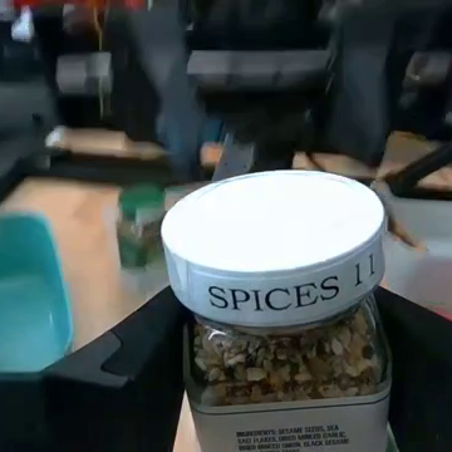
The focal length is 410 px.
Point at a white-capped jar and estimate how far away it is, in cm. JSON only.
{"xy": [273, 232], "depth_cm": 7.5}
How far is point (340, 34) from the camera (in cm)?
15.8
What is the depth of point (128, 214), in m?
0.370
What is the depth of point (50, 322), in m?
0.391
